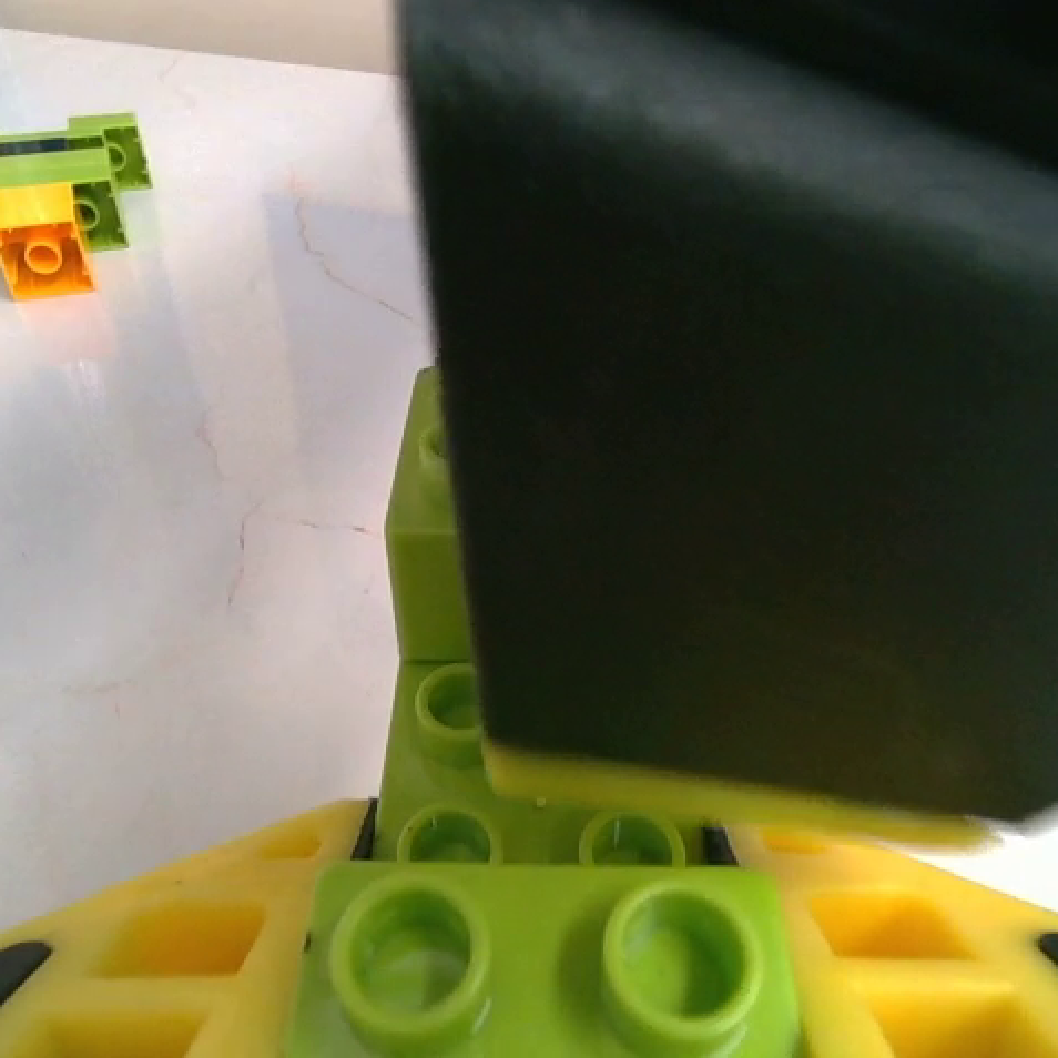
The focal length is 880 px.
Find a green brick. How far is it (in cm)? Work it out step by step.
Pixel: (431, 959)
Opposite edges: (302, 960), (788, 960)
Size in the image = 788 − 302 = 486 px
True size ≈ 3.2 cm
Depth = focal length × true size ÷ size in the image = 880 × 3.2 ÷ 486 = 5.8 cm
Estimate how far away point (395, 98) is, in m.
0.565
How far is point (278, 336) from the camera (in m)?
0.343
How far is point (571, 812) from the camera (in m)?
0.082
